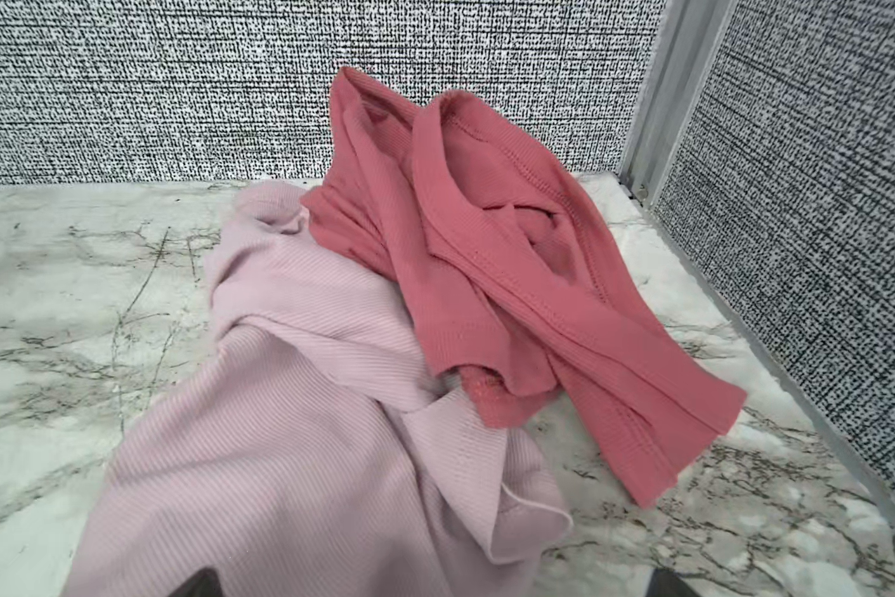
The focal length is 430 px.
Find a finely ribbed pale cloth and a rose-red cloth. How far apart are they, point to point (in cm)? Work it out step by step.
Finely ribbed pale cloth: pixel (274, 479), depth ≈ 14.4 cm
Rose-red cloth: pixel (504, 283), depth ≈ 17.3 cm
Gap in the image plane ≈ 10.6 cm
Depth gap = 17.3 - 14.4 = 2.9 cm
Straight-line distance = √(gap in the image plane² + depth gap²) = √(10.6² + 2.9²) = 11.0 cm
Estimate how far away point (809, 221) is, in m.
0.292
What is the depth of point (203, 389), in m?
0.151
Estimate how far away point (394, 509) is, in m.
0.158
